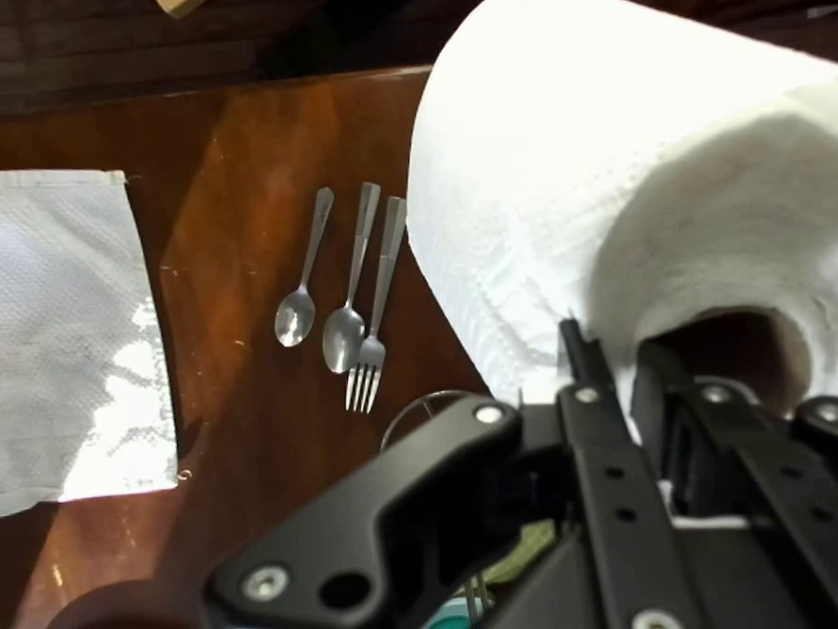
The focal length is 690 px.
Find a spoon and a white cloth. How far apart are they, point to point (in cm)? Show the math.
Spoon: at (343, 326), depth ≈ 58.2 cm
White cloth: at (29, 420), depth ≈ 56.3 cm
Gap across the image ≈ 26.3 cm
Depth gap = 58.2 - 56.3 = 1.9 cm
Total distance = √(gap across the image² + depth gap²) = √(26.3² + 1.9²) = 26.4 cm
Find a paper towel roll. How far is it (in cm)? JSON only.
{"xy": [669, 173], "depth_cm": 13.2}
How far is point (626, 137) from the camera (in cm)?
13.5
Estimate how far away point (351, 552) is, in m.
0.089
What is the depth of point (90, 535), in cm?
59.5
